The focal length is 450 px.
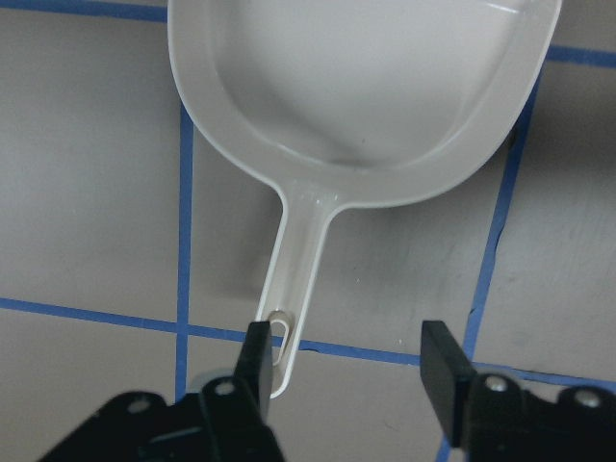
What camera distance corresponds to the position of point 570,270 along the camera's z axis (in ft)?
1.128

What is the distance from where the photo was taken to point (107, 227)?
0.357m

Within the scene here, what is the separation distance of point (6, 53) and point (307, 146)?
0.749ft

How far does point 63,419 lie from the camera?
1.357 feet

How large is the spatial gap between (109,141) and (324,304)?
207mm

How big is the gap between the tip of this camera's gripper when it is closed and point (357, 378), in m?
0.241

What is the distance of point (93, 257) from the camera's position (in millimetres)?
365

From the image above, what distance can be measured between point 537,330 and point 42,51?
429mm

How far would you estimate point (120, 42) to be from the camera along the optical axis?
12.46 inches

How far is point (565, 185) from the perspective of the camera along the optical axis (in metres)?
0.326

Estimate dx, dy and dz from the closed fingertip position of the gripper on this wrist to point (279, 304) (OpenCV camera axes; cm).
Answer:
(-3.4, 0.7, 11.6)

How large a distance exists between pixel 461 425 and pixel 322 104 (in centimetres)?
24.8

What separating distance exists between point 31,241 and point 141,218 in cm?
9.7

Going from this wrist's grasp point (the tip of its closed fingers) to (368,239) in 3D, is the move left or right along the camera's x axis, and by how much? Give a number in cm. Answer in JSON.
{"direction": "right", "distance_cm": 2.9}

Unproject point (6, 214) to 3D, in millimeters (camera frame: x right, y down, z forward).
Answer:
(-248, -12, 359)

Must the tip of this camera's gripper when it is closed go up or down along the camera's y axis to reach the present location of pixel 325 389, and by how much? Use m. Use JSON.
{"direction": "down", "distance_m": 0.099}

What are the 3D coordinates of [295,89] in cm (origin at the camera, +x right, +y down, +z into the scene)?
(-1.5, -9.8, 31.5)

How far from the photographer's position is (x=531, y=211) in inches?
13.10

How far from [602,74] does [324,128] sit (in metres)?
0.191

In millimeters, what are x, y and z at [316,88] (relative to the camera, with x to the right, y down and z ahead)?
(0, -99, 314)

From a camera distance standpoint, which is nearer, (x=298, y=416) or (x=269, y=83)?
(x=269, y=83)

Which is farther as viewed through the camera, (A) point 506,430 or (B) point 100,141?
(B) point 100,141

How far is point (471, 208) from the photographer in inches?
13.18

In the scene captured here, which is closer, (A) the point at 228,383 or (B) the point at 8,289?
(A) the point at 228,383

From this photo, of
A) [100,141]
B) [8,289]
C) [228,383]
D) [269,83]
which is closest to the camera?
[228,383]

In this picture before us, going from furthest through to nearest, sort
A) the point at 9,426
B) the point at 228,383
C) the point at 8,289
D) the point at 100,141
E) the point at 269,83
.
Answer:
the point at 9,426, the point at 8,289, the point at 100,141, the point at 269,83, the point at 228,383

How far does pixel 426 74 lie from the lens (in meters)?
0.308
